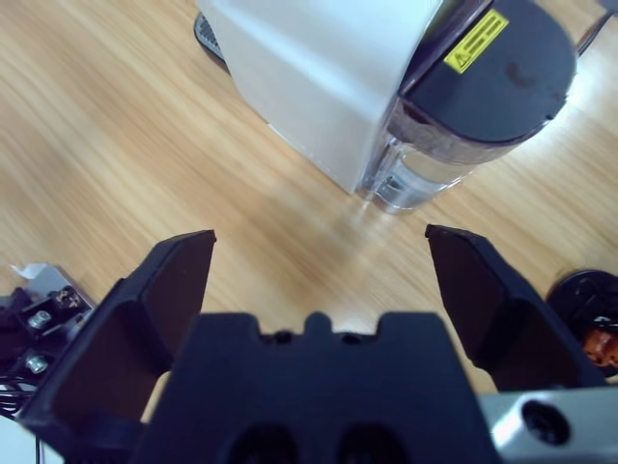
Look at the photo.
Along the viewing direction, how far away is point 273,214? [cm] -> 31.4 cm.
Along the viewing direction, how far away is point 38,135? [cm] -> 32.8 cm.
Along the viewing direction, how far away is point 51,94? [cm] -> 33.5 cm.
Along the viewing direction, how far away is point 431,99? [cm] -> 15.0 cm.
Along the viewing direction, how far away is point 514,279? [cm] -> 7.8 cm.
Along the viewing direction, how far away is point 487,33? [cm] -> 15.4 cm.
